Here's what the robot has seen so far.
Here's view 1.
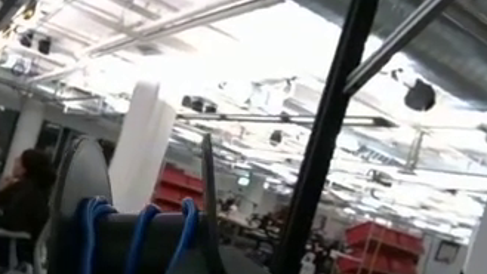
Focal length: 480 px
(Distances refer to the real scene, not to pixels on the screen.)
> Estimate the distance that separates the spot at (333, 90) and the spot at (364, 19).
0.117 metres
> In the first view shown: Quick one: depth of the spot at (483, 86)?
3.761 metres
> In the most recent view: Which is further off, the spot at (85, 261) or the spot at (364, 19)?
the spot at (364, 19)
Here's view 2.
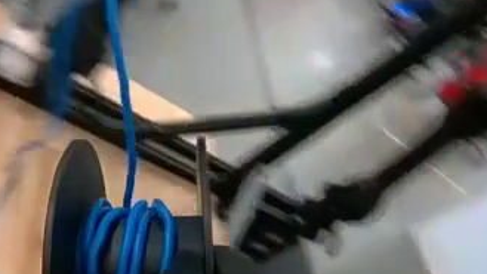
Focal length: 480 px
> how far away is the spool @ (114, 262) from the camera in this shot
0.113 metres
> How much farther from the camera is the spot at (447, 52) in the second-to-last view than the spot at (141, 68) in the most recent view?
1.165 metres
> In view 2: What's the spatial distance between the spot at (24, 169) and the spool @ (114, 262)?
0.527 metres
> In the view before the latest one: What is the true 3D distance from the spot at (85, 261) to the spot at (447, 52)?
3.715 metres
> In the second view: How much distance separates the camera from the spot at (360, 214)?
0.960 metres
